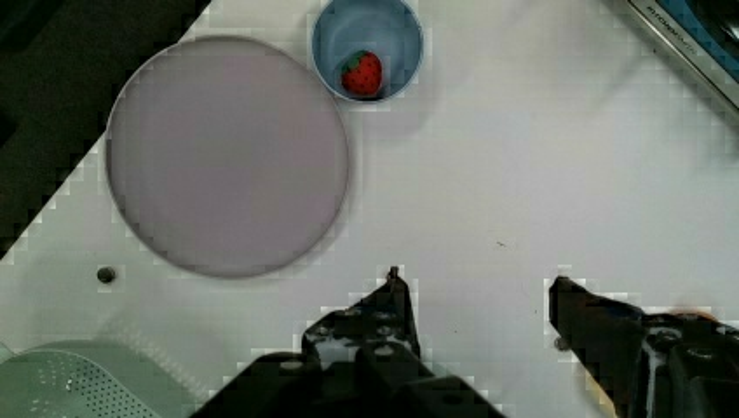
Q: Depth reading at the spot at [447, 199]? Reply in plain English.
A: The picture puts the spot at [447, 199] at a depth of 55.7 cm.
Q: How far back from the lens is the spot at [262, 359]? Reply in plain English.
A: Looking through the camera, the spot at [262, 359] is about 10.8 cm away.
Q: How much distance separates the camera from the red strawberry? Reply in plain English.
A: The picture puts the red strawberry at a depth of 52.7 cm.
